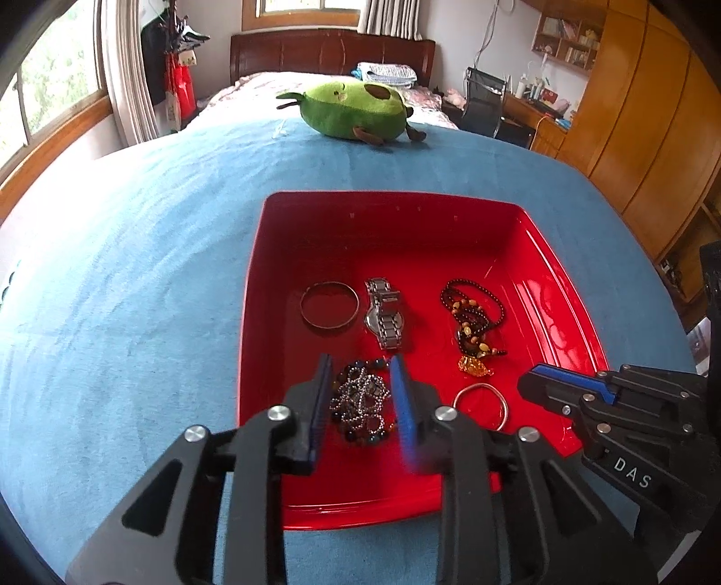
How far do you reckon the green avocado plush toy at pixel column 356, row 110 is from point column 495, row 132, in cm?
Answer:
191.0 centimetres
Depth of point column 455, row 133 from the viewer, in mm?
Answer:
516 millimetres
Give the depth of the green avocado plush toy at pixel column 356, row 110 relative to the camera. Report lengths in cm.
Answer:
36.9 centimetres
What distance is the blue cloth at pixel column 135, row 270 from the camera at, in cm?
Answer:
22.8 centimetres
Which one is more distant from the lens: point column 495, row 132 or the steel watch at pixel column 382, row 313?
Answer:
point column 495, row 132
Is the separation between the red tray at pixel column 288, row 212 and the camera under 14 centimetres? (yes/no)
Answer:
no
